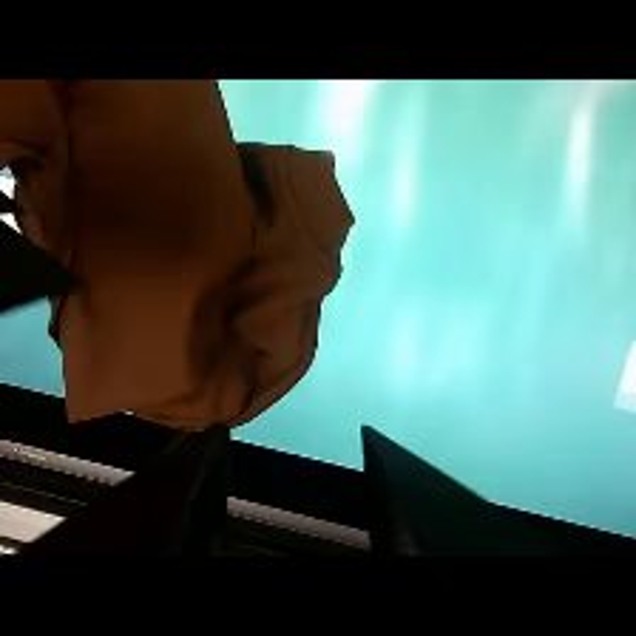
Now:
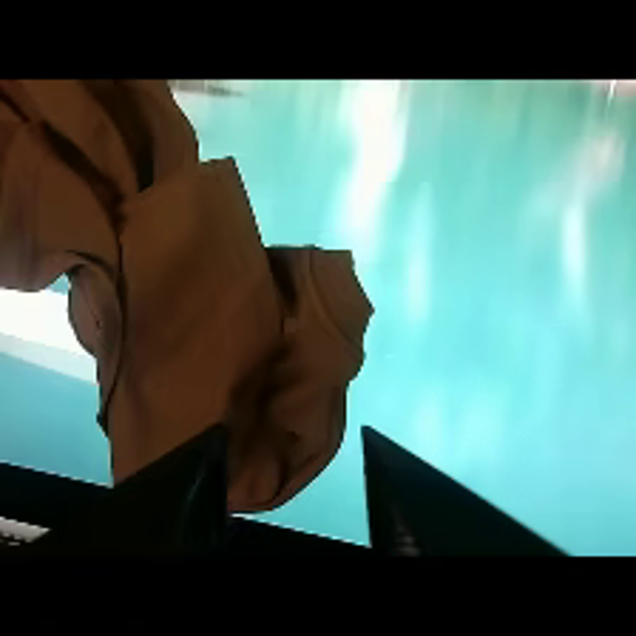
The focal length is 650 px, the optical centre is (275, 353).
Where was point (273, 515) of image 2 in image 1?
[240, 430]
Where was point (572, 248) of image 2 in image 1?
[575, 155]
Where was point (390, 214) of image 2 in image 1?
[380, 107]
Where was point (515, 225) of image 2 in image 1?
[516, 127]
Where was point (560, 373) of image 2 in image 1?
[548, 292]
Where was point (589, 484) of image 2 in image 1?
[565, 407]
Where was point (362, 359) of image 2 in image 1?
[339, 272]
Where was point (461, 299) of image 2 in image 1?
[450, 208]
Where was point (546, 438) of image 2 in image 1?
[527, 360]
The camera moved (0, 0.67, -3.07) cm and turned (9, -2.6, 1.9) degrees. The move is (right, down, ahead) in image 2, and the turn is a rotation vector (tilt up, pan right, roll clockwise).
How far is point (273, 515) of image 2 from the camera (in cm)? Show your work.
Same point in image 1: (240, 430)
Lens distortion: small
With the camera's turn undone = (240, 430) rotated by (-9, 2.6, -1.9) degrees = (273, 537)
Shift in y = 537 - 515 = 22 px
Pixels from centre = 537 - 353 = 184 px
Depth = (focal length × move down - pixels from centre × move ahead) / shift = (650 × 0.67 - 184 × (-3.07)) / 22 = (435.5 - (-564.88)) / 22 = 1000.38 / 22 = 45.5 cm
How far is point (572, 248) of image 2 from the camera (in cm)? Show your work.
Same point in image 1: (575, 155)
Lens distortion: small
With the camera's turn undone = (575, 155) rotated by (-9, 2.6, -1.9) degrees = (595, 249)
Shift in x = 595 - 572 = 23 px
Pixels from centre = 595 - 275 = 320 px
Depth = (focal length × move right - pixels from centre × move ahead) / shift = (650 × 0 - 320 × (-3.07)) / 23 = (0 - (-982.4)) / 23 = 982.4 / 23 = 42.7 cm
